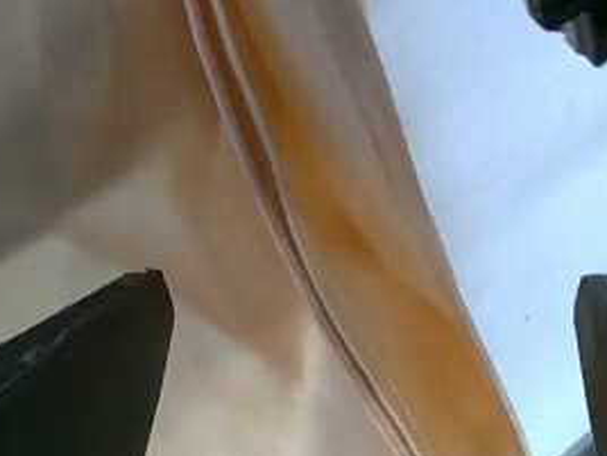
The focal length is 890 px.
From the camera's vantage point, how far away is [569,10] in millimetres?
107

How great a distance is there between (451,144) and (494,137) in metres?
0.015

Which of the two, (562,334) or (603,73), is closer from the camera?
(603,73)

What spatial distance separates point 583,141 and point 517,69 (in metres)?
0.042

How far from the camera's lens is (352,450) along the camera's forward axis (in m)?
0.239

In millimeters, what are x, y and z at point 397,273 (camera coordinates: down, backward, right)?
(10, -208, 22)

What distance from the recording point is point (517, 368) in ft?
0.926

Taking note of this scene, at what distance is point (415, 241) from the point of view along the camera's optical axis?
20.0cm

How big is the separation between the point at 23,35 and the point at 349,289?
0.092 meters

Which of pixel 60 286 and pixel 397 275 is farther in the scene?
pixel 397 275

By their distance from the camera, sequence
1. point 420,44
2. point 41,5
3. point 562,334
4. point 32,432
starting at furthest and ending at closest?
point 562,334 > point 420,44 > point 41,5 > point 32,432

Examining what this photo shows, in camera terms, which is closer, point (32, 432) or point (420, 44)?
point (32, 432)

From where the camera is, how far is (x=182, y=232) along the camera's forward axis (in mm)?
191

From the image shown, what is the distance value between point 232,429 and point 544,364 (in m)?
0.118

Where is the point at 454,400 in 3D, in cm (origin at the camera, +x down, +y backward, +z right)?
(4.4, -22.5, 3.9)

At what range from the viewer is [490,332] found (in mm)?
267

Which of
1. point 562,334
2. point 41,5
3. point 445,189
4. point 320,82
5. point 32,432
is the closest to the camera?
point 32,432

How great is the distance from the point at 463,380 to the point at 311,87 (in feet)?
0.292

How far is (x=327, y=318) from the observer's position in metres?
0.204

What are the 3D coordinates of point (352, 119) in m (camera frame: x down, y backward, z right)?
(-0.022, -0.182, 0.010)

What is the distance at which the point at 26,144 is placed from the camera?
16.6 centimetres

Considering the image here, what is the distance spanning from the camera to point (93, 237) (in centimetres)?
18.0

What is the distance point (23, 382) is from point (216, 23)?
86 mm
